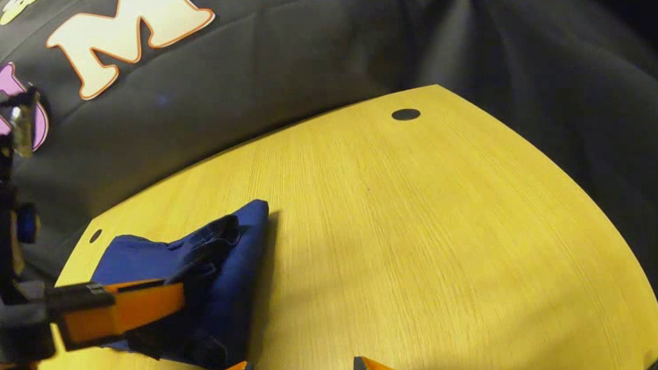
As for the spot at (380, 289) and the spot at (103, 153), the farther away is the spot at (103, 153).
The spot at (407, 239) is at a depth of 27.4 cm.
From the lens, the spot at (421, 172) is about 35.3 cm away.
